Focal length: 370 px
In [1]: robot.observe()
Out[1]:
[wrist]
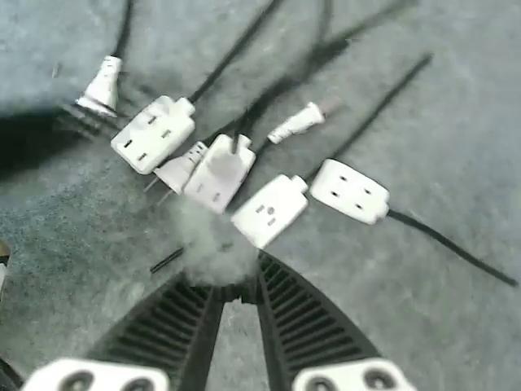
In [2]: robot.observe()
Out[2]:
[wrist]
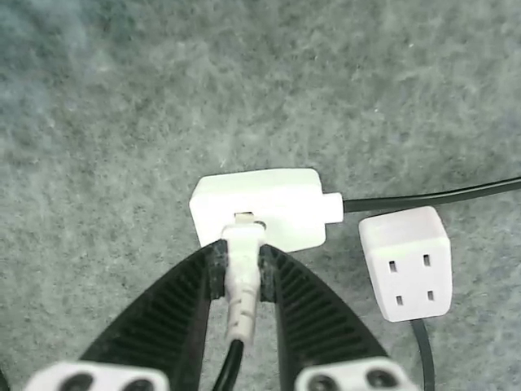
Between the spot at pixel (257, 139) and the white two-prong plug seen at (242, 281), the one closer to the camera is the white two-prong plug seen at (242, 281).
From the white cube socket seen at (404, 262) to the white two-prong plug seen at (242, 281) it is 6.2 cm.
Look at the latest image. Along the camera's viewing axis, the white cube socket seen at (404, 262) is 13.6 cm out.
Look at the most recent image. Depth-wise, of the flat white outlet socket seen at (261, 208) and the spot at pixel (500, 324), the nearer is the flat white outlet socket seen at (261, 208).
